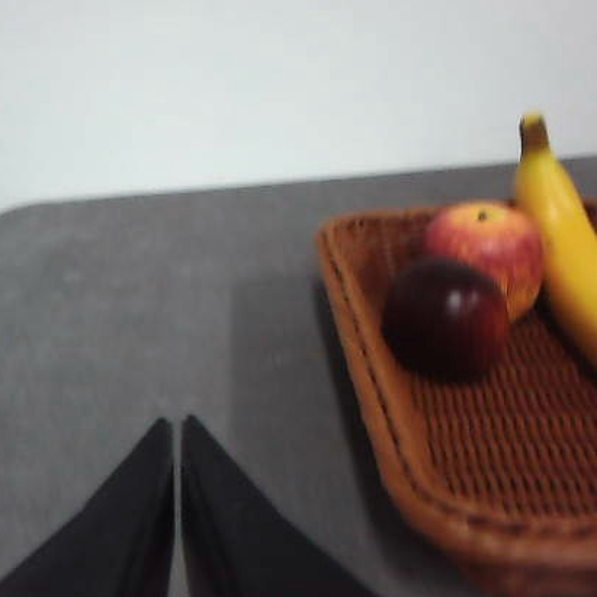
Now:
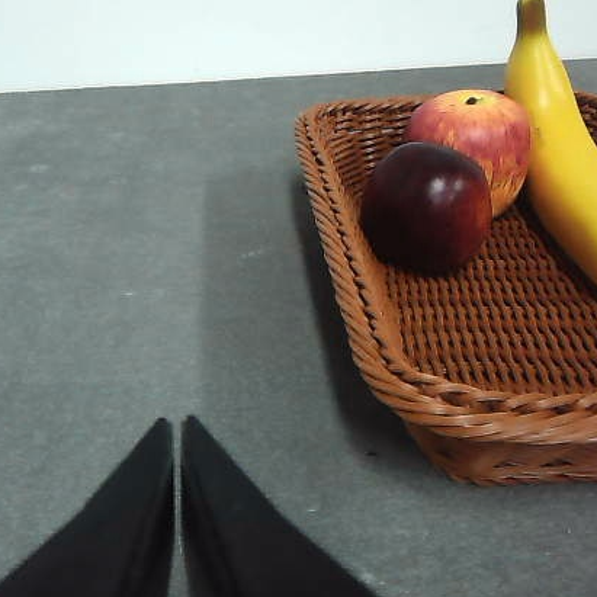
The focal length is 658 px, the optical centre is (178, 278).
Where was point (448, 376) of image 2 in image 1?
[475, 488]
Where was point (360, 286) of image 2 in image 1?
[384, 405]
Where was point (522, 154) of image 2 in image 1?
[535, 264]
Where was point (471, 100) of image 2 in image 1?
[482, 216]
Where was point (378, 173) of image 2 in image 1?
[397, 286]
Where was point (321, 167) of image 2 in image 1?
[342, 281]
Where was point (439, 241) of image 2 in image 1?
[459, 352]
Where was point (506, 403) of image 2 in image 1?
[529, 527]
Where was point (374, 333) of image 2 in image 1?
[398, 455]
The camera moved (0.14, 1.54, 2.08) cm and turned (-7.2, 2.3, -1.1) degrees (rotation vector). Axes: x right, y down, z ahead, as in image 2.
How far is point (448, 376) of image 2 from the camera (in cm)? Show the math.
Same point in image 1: (475, 488)
Lens distortion: small
With the camera's turn undone = (475, 488) rotated by (7.2, -2.3, 1.1) degrees = (432, 402)
Parallax in y = 402 - 376 = 26 px
Pixels from centre = 402 - 278 = 124 px
Depth = (focal length * move down - pixels from centre * move ahead) / parallax = (658 * 1.54 - 124 * 2.08) / 26 = (1013.32 - 257.92) / 26 = 755.4 / 26 = 29.1 cm
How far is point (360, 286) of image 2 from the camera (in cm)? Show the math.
Same point in image 1: (384, 405)
Lens distortion: small
With the camera's turn undone = (384, 405) rotated by (7.2, -2.3, 1.1) degrees = (351, 323)
Parallax in y = 323 - 286 = 37 px
Pixels from centre = 323 - 278 = 45 px
Depth = (focal length * move down - pixels from centre * move ahead) / parallax = (658 * 1.54 - 45 * 2.08) / 37 = (1013.32 - 93.6) / 37 = 919.72 / 37 = 24.9 cm
